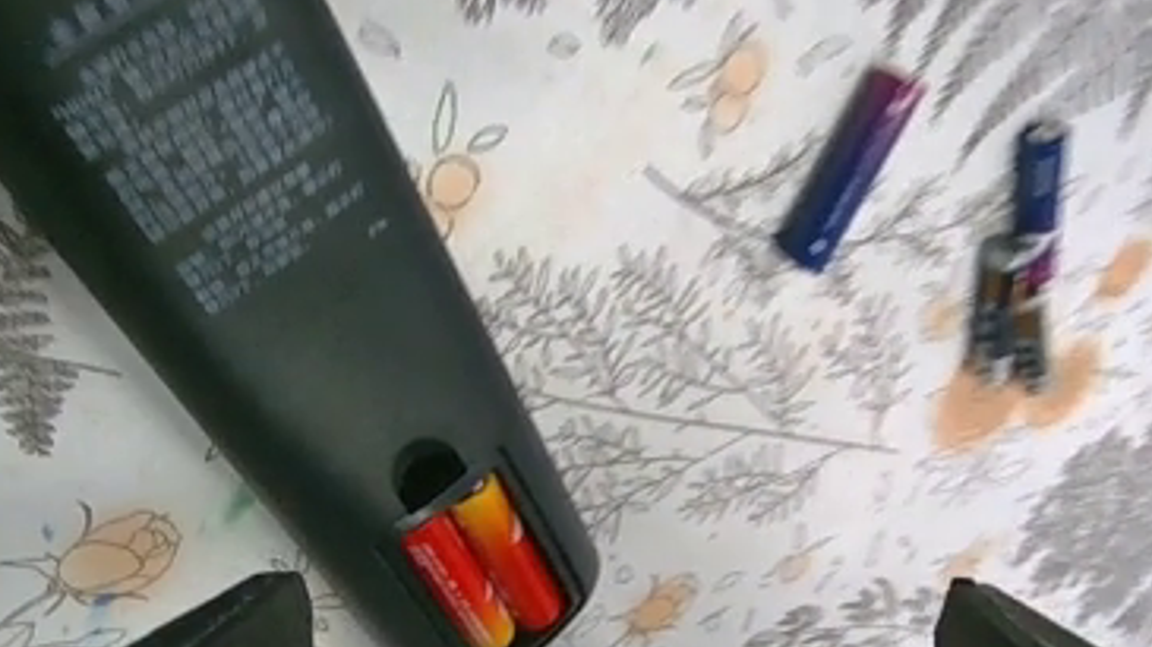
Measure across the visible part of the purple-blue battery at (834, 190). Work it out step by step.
Real size ≈ 4.2 cm
Endpoints: (795, 262), (899, 74)
Size in the image = √((899 − 795)² + (262 − 74)²) = 215 px
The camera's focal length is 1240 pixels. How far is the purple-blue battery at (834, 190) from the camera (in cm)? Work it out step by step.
Distance = focal length × real size / size in the image = 1240 × 4.2 / 215 = 24.2 cm
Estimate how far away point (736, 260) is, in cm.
25.2
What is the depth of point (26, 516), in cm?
18.5
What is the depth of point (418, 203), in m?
0.183
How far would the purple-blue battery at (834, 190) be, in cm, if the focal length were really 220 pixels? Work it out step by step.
Distance = focal length × real size / size in the image = 220 × 4.2 / 215 = 4.3 cm
